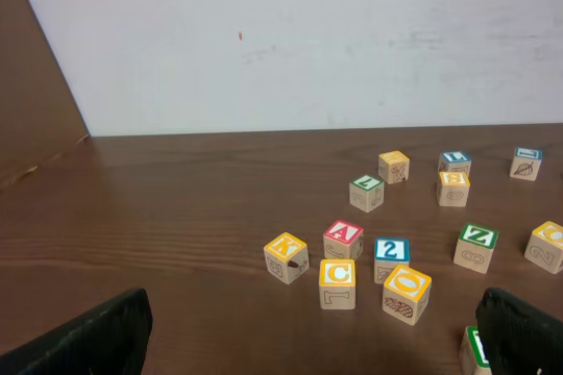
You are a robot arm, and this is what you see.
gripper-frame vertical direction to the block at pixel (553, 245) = down
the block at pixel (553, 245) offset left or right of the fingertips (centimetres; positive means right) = 21.0
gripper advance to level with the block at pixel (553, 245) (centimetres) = 16.9
